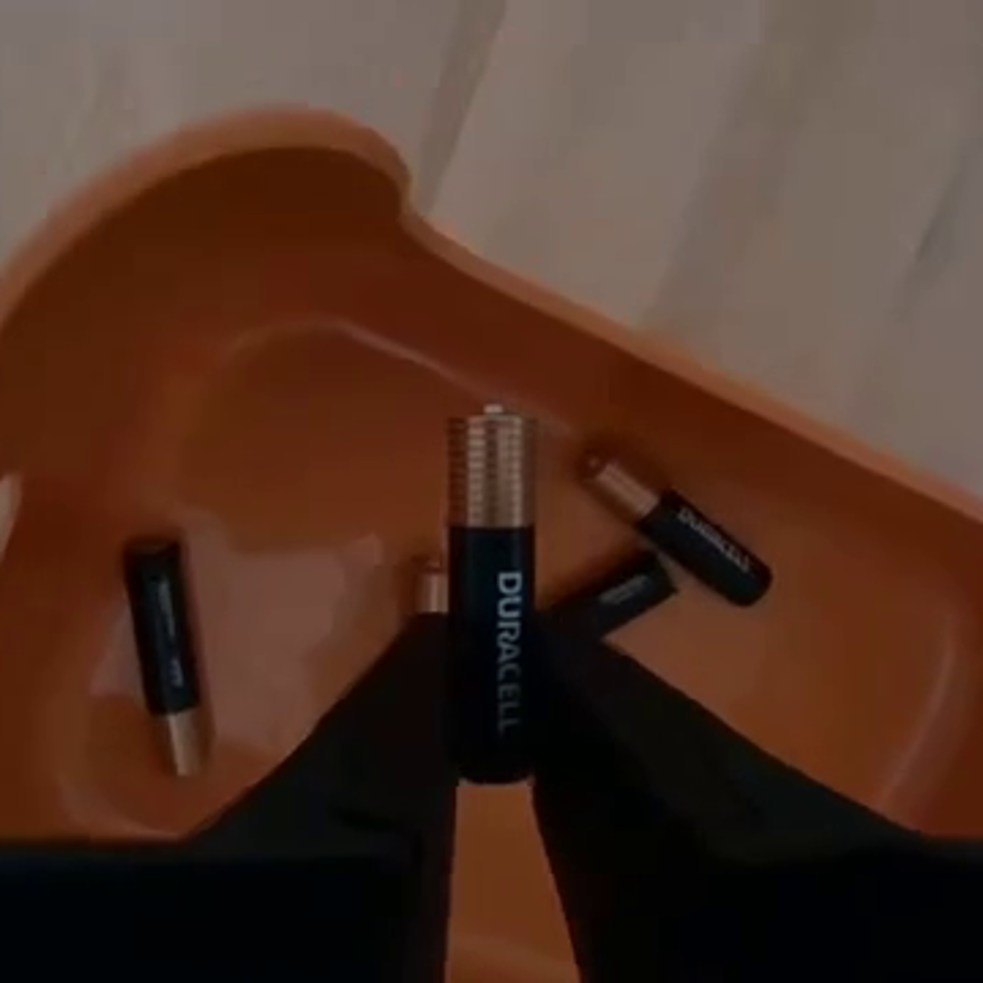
Prompt: fingertips to the battery near (490, 588) under 4 cm? Return JSON.
Response: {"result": true}

